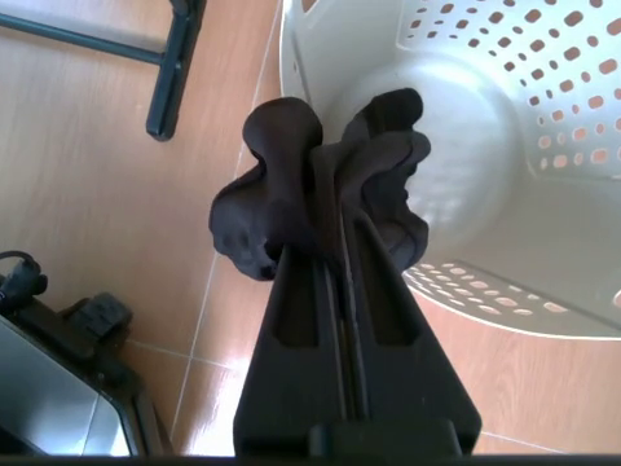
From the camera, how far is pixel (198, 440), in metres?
0.699m.
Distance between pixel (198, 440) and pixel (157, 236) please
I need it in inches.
13.9in.
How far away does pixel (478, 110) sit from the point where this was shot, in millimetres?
667mm.
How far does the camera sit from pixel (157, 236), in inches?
27.4in.
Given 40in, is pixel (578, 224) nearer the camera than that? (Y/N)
Y.
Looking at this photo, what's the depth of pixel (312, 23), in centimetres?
39.8cm.
